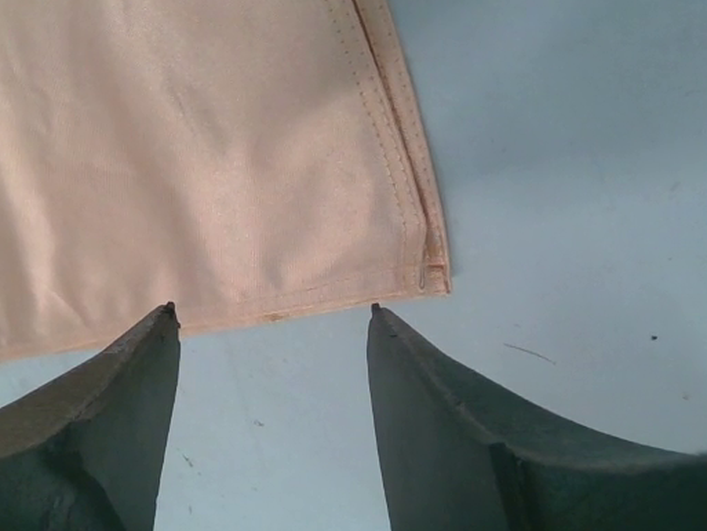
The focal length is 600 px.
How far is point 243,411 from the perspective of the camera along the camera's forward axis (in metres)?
0.250

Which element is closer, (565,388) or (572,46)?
(572,46)

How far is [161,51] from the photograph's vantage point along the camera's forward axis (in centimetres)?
17.7

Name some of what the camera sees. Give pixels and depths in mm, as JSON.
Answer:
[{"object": "napkin", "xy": [47, 126], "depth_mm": 207}]

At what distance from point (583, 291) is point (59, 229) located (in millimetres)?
195

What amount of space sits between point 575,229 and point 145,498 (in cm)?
12.5

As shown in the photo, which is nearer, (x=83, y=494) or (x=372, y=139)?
(x=83, y=494)

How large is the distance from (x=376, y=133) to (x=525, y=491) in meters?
0.125

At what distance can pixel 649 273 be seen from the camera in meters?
0.166

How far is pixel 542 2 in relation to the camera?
0.464 feet

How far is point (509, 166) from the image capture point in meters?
0.163

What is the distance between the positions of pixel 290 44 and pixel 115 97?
0.225ft

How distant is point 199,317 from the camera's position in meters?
0.230

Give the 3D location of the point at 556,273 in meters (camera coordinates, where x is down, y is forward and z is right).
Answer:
(0.002, 0.174, 0.056)

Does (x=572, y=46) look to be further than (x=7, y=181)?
No

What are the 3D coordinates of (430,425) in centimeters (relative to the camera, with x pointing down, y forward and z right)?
(2.4, 9.2, 1.1)

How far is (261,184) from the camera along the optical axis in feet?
0.624

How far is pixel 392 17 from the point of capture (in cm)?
15.3
